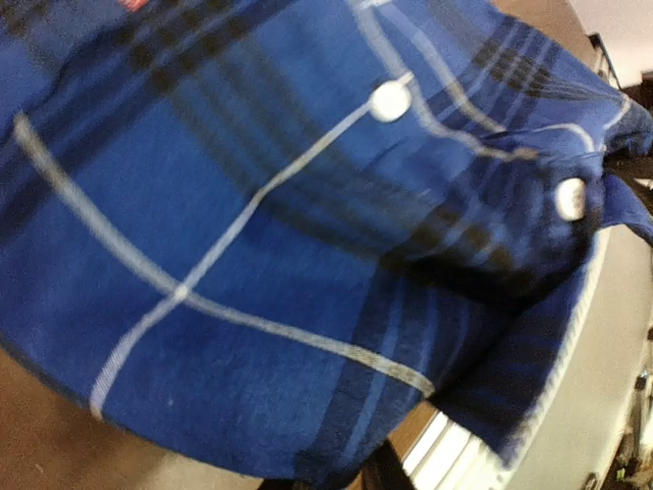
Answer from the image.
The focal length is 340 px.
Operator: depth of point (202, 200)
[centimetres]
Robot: ~8.8 centimetres
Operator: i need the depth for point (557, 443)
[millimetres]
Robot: ~246 millimetres
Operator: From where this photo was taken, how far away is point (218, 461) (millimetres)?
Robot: ~76 millimetres
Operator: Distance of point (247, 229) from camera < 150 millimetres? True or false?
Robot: true
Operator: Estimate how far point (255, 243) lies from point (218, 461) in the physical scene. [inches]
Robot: ~2.4 inches
